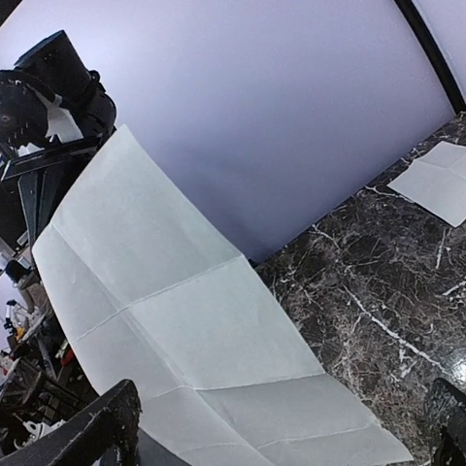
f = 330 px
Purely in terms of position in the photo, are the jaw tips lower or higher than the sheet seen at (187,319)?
lower
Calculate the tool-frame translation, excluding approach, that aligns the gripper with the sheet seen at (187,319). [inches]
2.0 to the left; 1.1 down
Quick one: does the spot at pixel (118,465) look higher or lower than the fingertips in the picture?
lower
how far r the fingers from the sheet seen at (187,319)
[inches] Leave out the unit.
3.6
